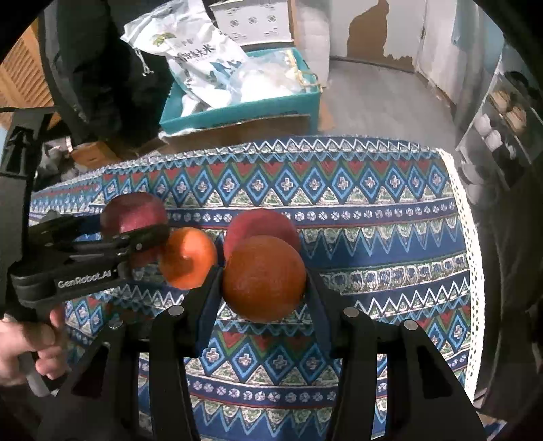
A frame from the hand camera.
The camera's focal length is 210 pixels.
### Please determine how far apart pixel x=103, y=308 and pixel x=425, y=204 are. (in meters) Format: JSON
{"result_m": 0.455}

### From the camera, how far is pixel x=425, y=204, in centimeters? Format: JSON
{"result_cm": 21.0}

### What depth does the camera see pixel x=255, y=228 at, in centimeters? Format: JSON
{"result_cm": 17.0}

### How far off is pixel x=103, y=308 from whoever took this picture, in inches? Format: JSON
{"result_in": 8.2}

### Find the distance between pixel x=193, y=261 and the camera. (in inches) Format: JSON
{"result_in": 7.4}

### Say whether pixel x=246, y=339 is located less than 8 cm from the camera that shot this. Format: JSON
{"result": false}

